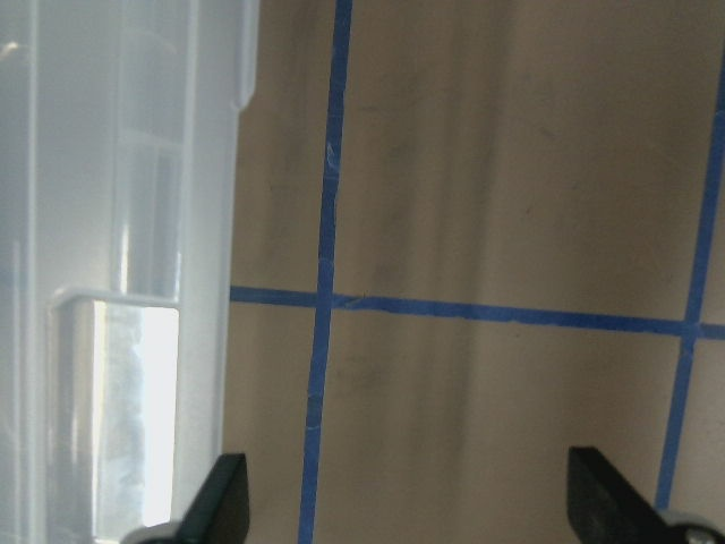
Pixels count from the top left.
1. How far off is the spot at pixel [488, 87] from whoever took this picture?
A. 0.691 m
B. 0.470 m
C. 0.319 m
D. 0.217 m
C
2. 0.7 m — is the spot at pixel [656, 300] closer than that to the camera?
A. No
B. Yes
B
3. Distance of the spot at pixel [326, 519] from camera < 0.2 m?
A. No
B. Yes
A
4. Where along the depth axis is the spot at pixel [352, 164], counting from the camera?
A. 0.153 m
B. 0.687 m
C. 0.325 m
C
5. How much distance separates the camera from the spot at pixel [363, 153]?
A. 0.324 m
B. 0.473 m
A
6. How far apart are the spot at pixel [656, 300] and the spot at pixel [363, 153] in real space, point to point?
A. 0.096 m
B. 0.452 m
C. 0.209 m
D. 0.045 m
C
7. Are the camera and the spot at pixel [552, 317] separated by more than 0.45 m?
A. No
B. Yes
A
